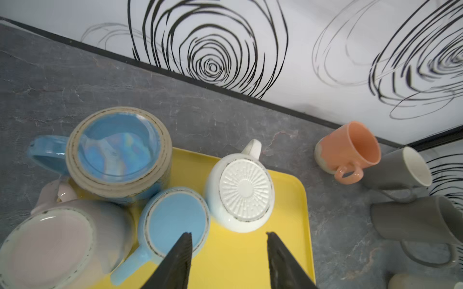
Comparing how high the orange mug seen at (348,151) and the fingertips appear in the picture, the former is higher.
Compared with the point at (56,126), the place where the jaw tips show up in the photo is lower.
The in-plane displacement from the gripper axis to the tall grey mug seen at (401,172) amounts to 36cm right and 11cm down.
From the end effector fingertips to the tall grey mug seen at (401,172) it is 43cm.
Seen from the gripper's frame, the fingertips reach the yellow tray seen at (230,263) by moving 0cm right, 17cm down and 8cm forward.
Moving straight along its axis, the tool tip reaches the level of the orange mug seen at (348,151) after 21cm.
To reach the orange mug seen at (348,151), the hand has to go right.
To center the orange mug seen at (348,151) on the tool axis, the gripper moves 23cm right and 6cm down.
